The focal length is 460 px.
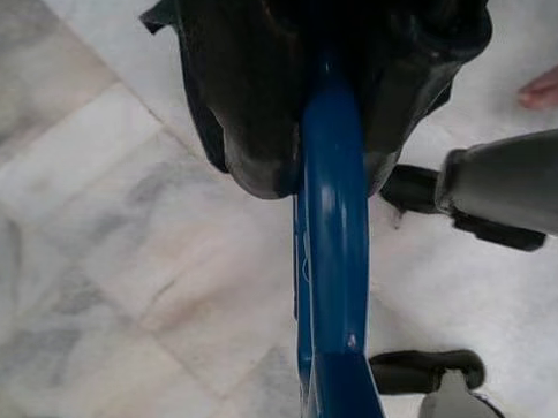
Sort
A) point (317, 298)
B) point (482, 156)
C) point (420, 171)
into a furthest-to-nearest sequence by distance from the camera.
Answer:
point (420, 171) → point (482, 156) → point (317, 298)

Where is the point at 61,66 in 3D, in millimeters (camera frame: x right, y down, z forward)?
(-358, -235, 763)

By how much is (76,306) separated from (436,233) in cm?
59.6

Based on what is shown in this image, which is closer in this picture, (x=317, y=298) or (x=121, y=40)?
(x=317, y=298)

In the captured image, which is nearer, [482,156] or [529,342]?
[482,156]

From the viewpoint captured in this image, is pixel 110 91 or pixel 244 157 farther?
pixel 110 91

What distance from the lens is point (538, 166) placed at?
0.28 m

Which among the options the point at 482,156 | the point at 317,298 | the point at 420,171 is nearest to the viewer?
the point at 317,298

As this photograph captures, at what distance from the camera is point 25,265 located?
76.9 centimetres

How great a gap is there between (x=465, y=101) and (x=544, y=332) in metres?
0.38

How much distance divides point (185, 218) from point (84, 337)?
0.27 m

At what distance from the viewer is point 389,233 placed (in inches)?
27.99

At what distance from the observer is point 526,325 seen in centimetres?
69.7

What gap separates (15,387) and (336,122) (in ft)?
2.95

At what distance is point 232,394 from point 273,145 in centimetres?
73.9

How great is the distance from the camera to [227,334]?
73.8cm

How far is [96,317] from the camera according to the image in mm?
758

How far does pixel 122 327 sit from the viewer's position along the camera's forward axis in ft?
2.47

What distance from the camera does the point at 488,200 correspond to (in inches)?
13.42

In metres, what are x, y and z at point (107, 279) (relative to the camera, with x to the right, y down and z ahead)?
(-0.283, 0.117, 0.756)

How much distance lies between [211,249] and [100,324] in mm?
227

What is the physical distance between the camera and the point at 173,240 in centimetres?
74.6

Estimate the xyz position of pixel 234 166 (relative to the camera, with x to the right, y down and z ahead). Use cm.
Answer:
(-0.8, -0.7, 8.2)
